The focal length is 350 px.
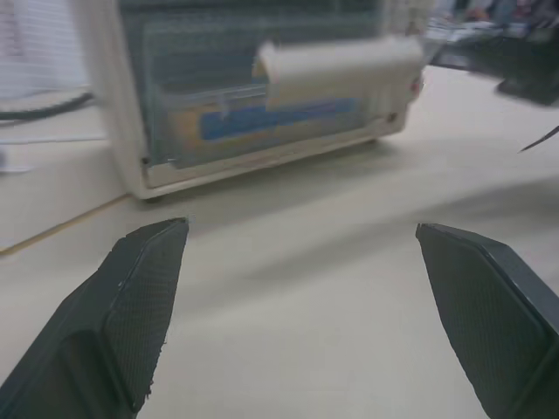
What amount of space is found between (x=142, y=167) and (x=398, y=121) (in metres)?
0.28

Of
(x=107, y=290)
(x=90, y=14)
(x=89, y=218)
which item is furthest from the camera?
(x=89, y=218)

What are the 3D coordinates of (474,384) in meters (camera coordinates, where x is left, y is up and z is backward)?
(-0.043, -0.038, -0.075)

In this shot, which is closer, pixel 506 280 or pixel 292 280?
pixel 506 280

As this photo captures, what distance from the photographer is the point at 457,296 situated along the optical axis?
0.08m

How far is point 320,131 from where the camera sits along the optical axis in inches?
13.13

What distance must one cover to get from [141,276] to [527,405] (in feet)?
0.25

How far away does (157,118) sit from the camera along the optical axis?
0.26 m

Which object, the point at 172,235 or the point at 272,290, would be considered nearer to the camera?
the point at 172,235

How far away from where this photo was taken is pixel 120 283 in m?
0.06

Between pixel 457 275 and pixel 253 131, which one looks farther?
pixel 253 131

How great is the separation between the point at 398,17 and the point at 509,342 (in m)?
0.31

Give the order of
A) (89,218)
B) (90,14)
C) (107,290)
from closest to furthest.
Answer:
1. (107,290)
2. (90,14)
3. (89,218)

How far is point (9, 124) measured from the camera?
1.422ft

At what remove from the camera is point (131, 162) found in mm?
266

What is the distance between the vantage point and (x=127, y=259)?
69 millimetres

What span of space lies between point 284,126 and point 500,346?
263mm

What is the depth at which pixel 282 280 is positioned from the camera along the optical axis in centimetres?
24.1

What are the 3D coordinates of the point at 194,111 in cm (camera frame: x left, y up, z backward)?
(6.6, 7.7, -26.6)

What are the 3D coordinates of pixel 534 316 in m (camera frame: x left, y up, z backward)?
(-0.044, -0.018, -0.059)

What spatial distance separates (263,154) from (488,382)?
10.41 inches

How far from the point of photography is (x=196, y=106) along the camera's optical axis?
0.27 meters

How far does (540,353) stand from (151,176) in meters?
0.27
